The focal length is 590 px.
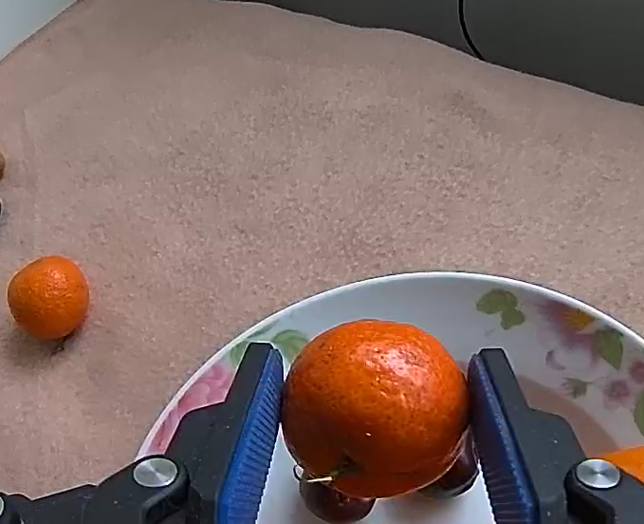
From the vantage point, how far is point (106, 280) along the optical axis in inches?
9.95

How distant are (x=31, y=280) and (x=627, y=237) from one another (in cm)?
24.0

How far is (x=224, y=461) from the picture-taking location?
0.09 m

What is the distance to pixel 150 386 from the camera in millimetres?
217

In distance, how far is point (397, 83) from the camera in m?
0.28

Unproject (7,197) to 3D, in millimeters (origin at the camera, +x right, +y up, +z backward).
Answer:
(-183, 33, -302)

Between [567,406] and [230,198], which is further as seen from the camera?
[230,198]

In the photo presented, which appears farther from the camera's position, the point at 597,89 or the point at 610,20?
the point at 597,89

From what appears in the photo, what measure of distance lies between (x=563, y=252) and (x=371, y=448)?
0.14 metres

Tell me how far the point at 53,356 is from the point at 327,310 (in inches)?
5.24

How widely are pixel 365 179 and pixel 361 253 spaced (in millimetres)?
37

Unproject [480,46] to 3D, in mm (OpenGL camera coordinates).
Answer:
(122, 167, -421)

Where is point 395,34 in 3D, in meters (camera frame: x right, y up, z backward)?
(0.039, 0.124, -0.301)

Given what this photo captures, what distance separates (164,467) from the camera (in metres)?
0.08

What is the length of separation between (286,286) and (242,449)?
0.460ft

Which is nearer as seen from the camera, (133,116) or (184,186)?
(184,186)

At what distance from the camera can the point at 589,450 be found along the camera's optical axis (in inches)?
6.08

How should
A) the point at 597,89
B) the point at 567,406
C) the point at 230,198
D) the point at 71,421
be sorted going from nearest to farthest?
the point at 567,406 → the point at 71,421 → the point at 230,198 → the point at 597,89

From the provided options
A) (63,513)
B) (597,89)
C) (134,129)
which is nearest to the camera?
(63,513)

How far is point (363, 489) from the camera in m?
0.11

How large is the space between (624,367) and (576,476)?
0.09 metres

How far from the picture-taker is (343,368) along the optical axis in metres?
0.11

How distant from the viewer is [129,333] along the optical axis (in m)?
0.23
